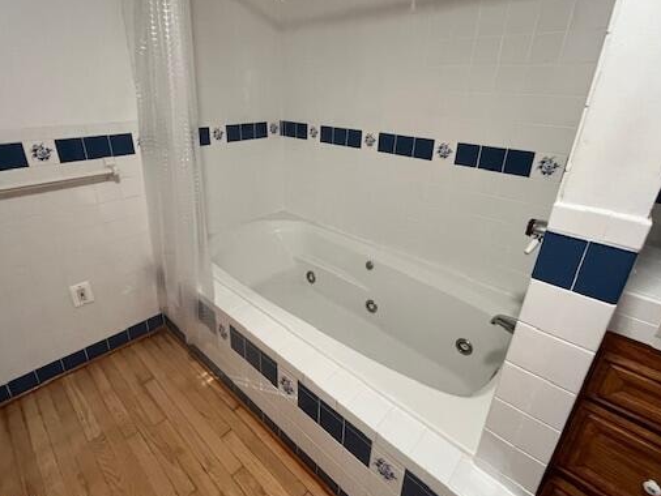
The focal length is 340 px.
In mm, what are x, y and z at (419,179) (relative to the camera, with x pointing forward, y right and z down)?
(1504, 390, -310)

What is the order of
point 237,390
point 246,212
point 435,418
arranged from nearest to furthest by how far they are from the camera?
1. point 435,418
2. point 237,390
3. point 246,212

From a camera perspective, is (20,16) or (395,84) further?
(395,84)

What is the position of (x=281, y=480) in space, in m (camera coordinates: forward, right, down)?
(1.19, -0.17, 0.76)

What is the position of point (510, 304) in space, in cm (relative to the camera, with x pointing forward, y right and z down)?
(140, 70, 21)

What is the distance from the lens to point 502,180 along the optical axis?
130 cm

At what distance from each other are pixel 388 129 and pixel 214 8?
0.98 m

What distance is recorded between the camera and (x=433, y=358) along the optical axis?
1567 millimetres

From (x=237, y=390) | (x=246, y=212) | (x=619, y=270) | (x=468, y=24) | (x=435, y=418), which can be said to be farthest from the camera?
(x=246, y=212)

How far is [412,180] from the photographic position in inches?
60.3

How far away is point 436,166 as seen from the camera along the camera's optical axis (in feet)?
4.72

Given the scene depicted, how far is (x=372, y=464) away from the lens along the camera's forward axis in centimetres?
96

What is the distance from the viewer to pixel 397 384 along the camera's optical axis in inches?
40.3

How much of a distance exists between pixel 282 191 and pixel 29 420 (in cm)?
156

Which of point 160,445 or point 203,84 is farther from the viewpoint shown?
point 203,84

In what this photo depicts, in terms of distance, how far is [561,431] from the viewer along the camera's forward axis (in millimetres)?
737

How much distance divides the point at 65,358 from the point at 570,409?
1.79 metres

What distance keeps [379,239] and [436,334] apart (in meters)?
0.52

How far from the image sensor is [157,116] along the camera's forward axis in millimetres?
1230

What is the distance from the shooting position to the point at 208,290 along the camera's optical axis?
4.48 feet

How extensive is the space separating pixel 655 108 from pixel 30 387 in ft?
6.79

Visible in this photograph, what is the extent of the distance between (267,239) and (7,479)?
1.37 meters

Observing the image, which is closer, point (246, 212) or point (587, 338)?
point (587, 338)
